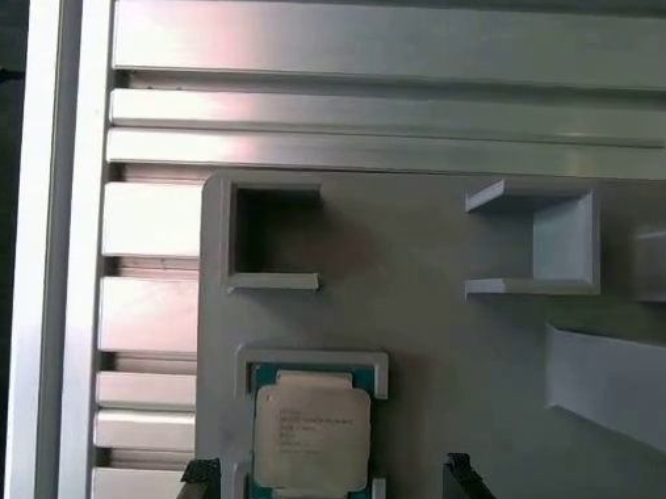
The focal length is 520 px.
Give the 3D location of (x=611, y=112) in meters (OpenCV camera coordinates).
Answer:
(0.118, -0.058, 0.230)

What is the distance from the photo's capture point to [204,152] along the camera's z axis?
0.219 metres

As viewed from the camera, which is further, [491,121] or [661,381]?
[491,121]

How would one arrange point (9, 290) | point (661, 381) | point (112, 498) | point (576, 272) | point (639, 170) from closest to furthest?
point (661, 381) < point (576, 272) < point (112, 498) < point (639, 170) < point (9, 290)

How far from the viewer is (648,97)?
23.2 centimetres

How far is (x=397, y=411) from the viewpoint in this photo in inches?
8.20

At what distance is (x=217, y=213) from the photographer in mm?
211

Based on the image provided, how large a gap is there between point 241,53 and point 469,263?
0.426 ft

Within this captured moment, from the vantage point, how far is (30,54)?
21.6cm

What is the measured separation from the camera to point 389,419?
208 mm

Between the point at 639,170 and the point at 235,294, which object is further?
the point at 639,170

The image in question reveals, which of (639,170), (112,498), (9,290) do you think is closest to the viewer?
(112,498)

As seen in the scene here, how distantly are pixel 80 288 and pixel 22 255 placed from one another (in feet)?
0.093

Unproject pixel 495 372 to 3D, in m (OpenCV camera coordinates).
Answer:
(0.065, 0.050, 0.212)

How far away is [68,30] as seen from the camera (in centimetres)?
21.9

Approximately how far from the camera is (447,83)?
22.7 centimetres

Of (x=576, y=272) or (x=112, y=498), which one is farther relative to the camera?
(x=112, y=498)

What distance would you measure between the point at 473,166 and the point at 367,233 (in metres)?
0.055

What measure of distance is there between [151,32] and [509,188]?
0.160 m

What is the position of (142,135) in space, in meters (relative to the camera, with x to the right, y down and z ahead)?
(-0.081, -0.048, 0.218)

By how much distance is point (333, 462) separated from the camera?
19.1 centimetres

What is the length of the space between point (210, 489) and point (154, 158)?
14.4 cm

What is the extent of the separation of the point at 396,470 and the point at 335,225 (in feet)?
0.332
